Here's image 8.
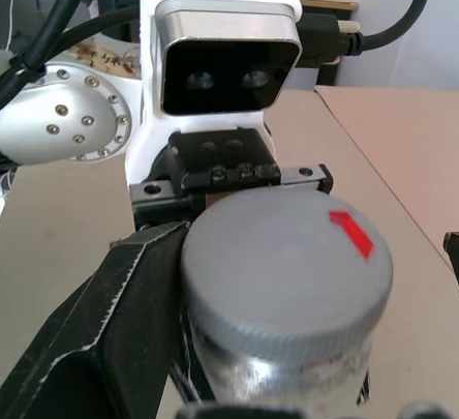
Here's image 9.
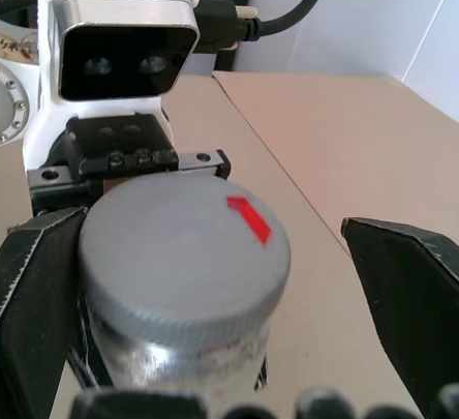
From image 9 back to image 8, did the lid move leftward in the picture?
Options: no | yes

no

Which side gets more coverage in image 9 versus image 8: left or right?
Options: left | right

right

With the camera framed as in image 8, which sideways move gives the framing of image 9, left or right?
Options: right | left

right

